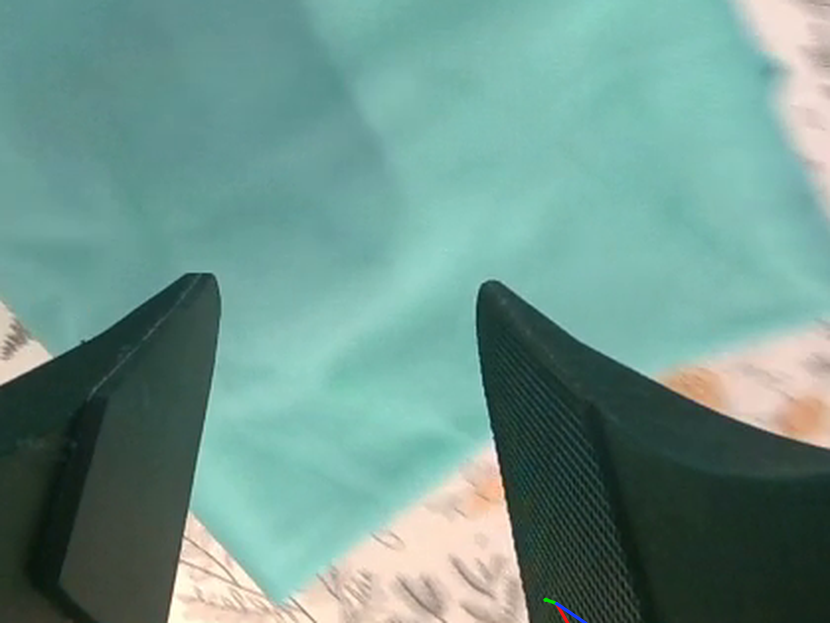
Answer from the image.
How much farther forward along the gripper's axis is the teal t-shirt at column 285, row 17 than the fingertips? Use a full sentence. The forward distance from the fingertips along the approach axis to the teal t-shirt at column 285, row 17 is 69 mm.
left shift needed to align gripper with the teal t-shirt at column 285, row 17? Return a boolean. True
